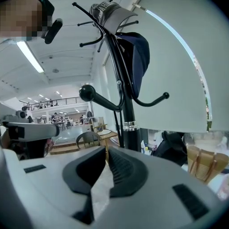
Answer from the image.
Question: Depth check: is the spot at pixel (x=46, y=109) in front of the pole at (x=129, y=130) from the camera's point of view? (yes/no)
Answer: no

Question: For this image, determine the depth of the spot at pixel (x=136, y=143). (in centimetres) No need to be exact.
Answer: 17 centimetres from the camera.

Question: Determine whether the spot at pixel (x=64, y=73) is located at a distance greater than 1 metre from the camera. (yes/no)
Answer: yes

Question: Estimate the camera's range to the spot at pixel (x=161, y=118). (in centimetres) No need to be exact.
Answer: That's 68 centimetres.

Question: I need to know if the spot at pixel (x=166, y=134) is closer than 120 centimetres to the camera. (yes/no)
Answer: yes

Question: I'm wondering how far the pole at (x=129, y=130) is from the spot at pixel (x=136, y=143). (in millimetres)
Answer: The distance is about 42 millimetres.

